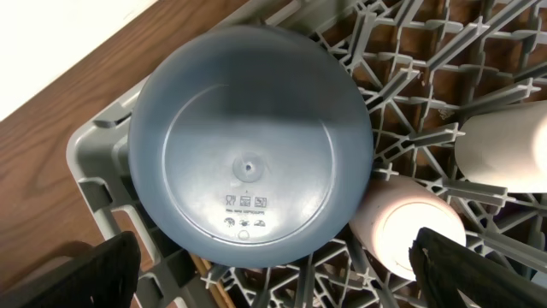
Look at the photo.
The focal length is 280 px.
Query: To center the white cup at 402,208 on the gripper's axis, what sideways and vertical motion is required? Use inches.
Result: Shift 3.3 inches to the right and 1.4 inches down.
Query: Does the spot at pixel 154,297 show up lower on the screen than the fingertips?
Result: Yes.
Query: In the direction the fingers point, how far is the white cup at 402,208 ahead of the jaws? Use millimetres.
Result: 76 millimetres from the fingertips.
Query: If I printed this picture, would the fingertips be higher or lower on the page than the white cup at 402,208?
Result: The fingertips are lower in the picture.
